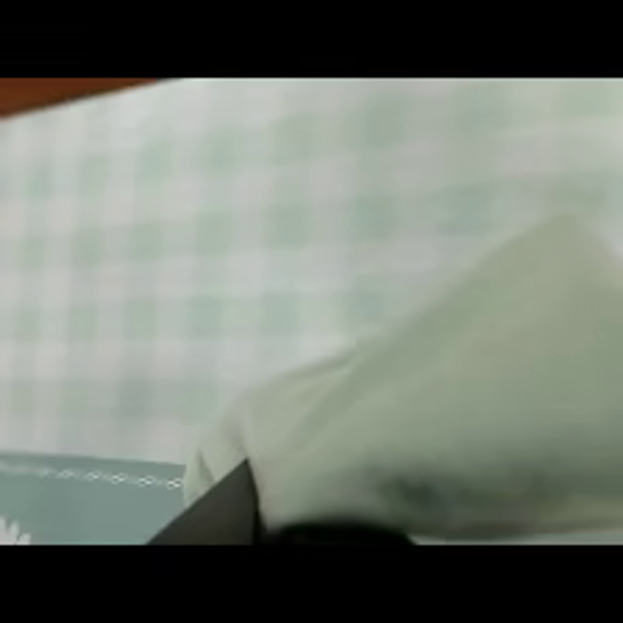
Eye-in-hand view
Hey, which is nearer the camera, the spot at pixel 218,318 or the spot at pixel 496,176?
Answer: the spot at pixel 496,176
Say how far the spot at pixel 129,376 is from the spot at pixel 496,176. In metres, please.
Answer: ~0.391 m
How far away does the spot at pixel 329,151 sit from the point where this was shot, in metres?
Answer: ~0.569 m
